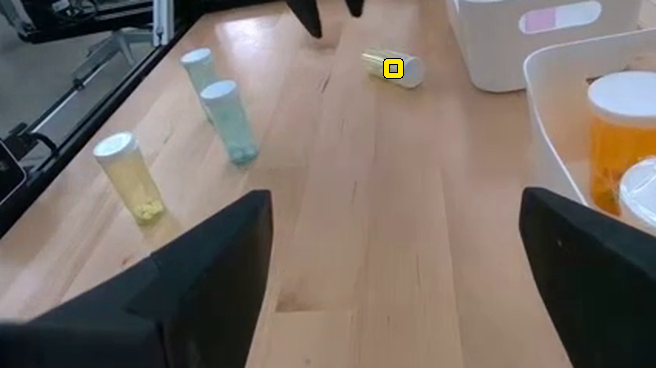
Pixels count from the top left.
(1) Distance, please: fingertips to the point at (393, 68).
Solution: ~0.344 m.
